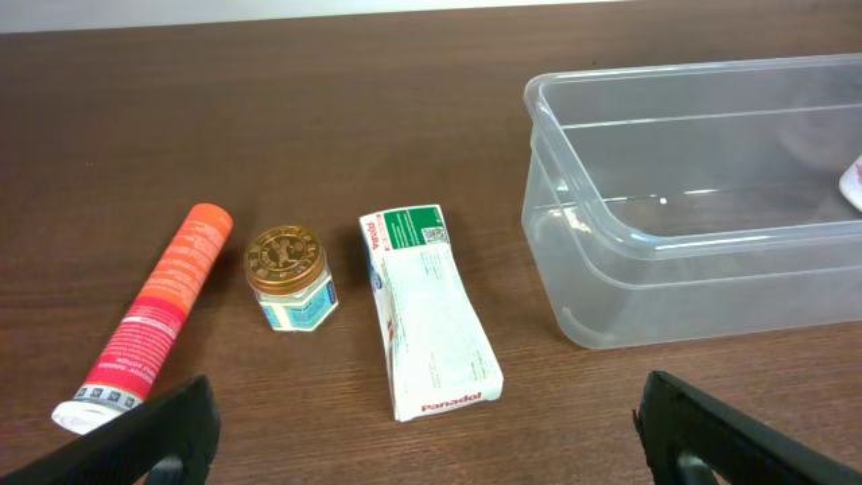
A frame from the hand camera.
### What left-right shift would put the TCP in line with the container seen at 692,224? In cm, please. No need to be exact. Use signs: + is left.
-18

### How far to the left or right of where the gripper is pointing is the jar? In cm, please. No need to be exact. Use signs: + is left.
7

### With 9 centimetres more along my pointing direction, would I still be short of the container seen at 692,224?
Yes

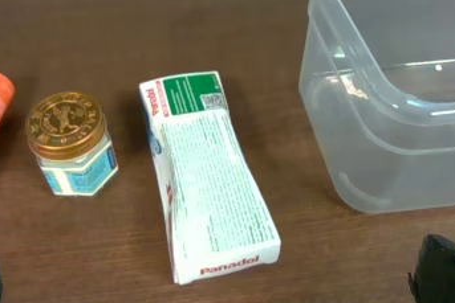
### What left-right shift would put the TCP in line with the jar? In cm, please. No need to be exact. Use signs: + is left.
7

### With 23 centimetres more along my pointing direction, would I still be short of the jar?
No

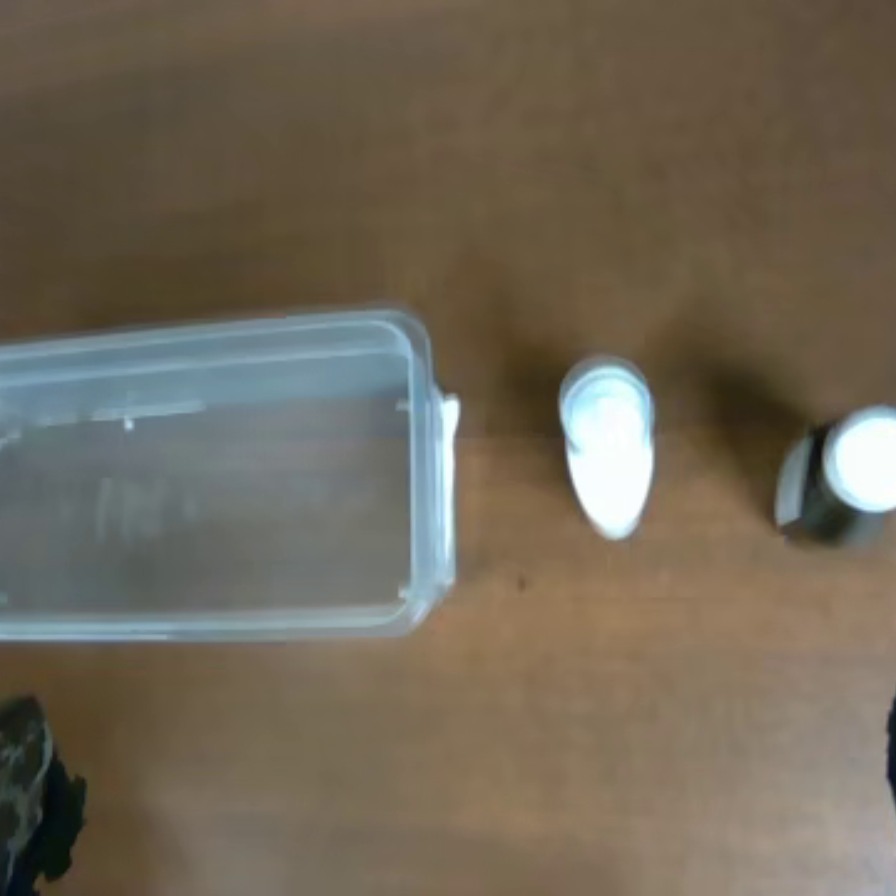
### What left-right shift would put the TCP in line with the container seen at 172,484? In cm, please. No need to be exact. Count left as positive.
15

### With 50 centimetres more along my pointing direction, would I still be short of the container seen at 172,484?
No

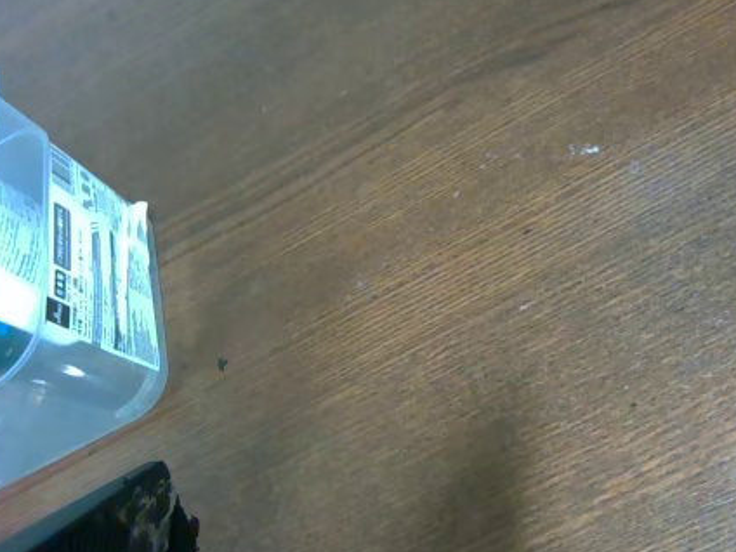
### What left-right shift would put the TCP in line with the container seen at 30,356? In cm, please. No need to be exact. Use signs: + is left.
14

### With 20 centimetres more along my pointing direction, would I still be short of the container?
No

